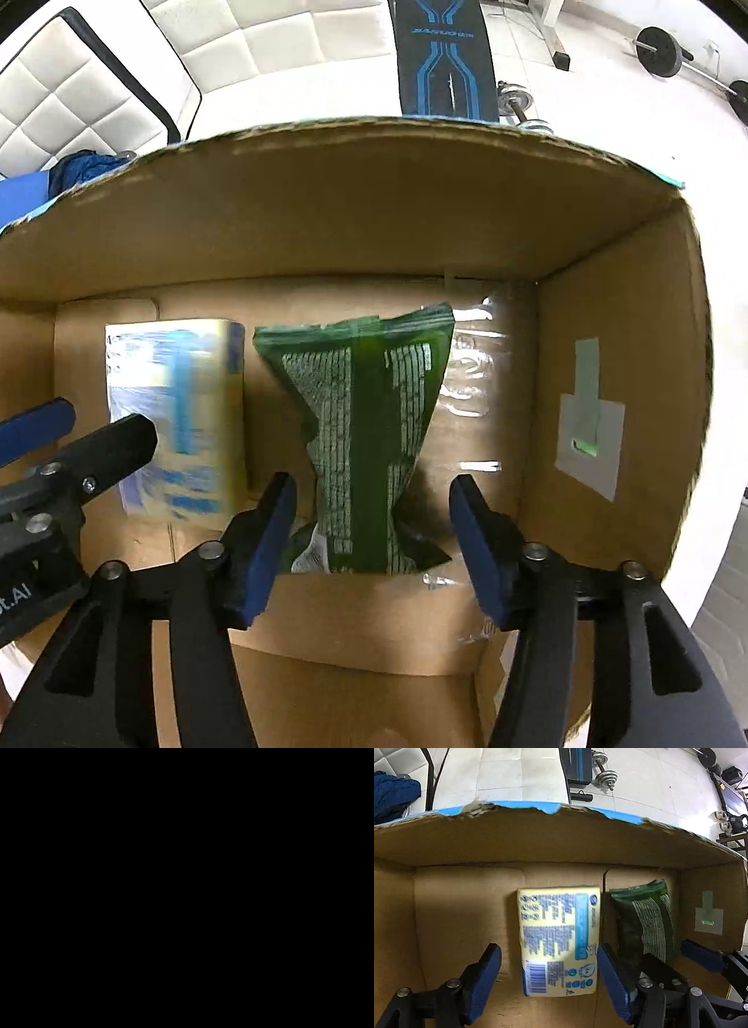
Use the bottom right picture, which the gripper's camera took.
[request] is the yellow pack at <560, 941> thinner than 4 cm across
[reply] No.
